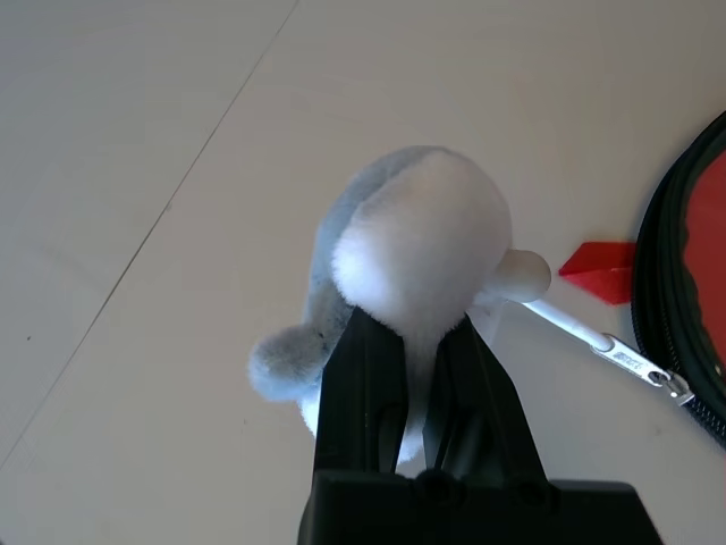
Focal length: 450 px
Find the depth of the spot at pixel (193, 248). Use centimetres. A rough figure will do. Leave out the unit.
25
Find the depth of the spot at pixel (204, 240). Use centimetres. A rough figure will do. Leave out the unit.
25
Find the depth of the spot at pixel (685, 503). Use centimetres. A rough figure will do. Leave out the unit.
14
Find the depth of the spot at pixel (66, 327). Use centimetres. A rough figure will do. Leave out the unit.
26
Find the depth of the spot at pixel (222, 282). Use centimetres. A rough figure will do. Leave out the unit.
24
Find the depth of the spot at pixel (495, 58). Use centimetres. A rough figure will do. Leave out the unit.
23
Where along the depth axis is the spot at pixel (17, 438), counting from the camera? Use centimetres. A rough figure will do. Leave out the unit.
25
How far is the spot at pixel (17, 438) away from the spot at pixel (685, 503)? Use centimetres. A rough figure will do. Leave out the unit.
31
